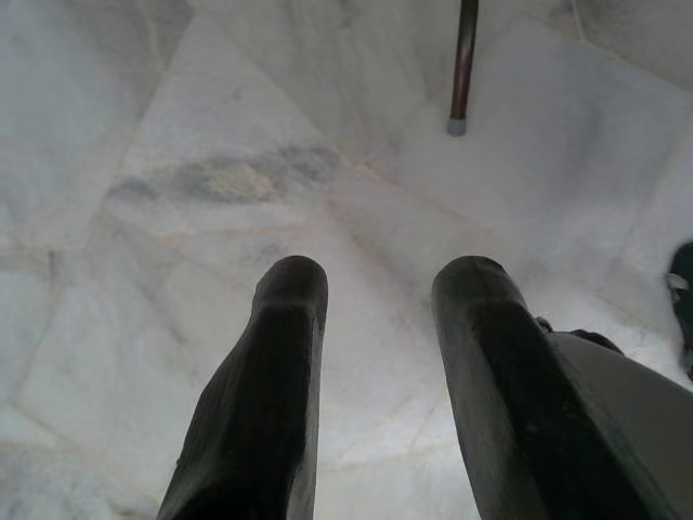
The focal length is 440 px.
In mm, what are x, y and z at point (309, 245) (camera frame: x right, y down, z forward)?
(-58, -20, 629)

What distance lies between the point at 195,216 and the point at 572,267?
1.739 feet

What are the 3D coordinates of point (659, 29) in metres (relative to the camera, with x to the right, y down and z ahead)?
(0.384, -0.285, 0.547)

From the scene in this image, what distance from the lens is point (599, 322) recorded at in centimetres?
57.1

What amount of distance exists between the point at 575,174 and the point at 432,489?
1.527ft

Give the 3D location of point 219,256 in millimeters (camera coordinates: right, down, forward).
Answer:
(-192, -5, 652)

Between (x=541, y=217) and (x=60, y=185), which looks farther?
(x=60, y=185)

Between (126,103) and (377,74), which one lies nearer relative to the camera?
(377,74)

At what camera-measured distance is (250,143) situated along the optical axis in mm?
638

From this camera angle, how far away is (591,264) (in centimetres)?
57.0

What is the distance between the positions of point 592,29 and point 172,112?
1.926 ft

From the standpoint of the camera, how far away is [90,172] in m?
0.69

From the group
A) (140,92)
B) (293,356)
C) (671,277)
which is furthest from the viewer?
(140,92)

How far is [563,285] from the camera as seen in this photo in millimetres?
576

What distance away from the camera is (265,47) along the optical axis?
63.2cm

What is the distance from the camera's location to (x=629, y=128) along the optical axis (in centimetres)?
55.5

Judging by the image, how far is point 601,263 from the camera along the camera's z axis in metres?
0.57

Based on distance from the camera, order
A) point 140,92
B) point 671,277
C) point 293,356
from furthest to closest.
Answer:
point 140,92
point 671,277
point 293,356

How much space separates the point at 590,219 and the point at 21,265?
860mm

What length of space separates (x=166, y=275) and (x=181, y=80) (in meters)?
0.29

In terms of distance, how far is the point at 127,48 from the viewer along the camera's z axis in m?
0.67

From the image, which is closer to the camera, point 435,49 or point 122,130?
point 435,49

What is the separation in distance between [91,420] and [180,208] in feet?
1.22
